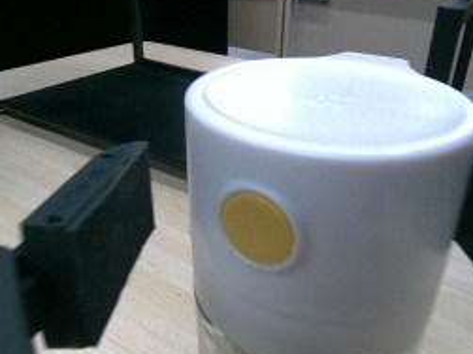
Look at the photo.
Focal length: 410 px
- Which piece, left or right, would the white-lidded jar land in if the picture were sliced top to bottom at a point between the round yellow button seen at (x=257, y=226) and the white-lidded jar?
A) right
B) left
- A) right
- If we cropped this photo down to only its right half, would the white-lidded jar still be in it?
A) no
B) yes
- B) yes
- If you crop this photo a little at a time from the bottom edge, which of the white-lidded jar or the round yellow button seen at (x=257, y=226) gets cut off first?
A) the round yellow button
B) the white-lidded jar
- A) the round yellow button
